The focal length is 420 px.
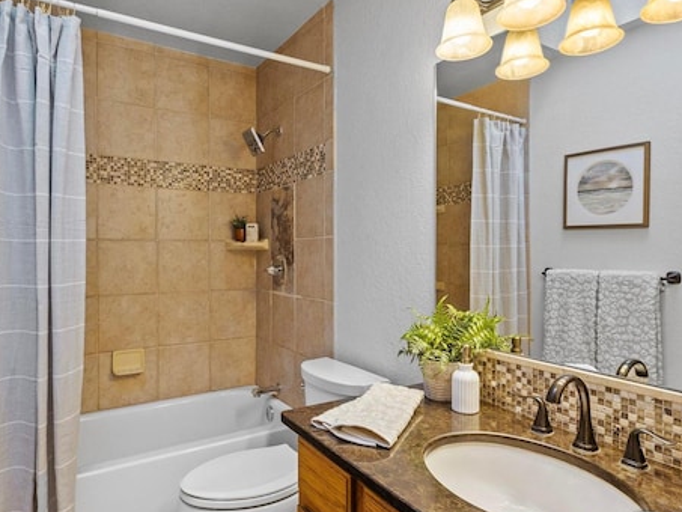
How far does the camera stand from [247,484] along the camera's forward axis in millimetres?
1515

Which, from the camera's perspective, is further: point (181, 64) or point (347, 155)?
point (181, 64)

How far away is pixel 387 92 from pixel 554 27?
66cm

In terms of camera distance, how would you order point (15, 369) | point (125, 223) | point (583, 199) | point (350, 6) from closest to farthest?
point (583, 199), point (15, 369), point (350, 6), point (125, 223)

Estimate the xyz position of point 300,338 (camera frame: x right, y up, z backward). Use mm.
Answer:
(-214, -428, -2185)

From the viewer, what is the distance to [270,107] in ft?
8.21

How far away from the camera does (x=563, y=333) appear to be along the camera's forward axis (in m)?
1.08

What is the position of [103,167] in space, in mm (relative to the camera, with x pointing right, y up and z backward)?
(-1264, 465, -2218)

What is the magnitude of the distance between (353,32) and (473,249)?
111 centimetres

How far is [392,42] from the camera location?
1631 mm

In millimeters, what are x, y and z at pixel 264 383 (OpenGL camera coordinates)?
(-469, -774, -2538)

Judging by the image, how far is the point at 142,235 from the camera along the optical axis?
231cm

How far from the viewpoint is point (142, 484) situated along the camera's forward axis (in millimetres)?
1702

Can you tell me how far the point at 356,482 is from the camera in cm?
87

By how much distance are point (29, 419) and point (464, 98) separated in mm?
1876

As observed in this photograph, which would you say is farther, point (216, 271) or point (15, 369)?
point (216, 271)

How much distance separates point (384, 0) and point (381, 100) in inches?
14.7

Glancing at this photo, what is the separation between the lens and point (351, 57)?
1849mm

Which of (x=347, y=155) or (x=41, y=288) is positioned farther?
(x=347, y=155)

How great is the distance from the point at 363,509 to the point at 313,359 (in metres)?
1.19

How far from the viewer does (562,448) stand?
3.03 feet

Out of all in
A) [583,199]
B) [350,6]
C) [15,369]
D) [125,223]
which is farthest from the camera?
[125,223]

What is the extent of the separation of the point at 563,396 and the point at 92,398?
220 centimetres
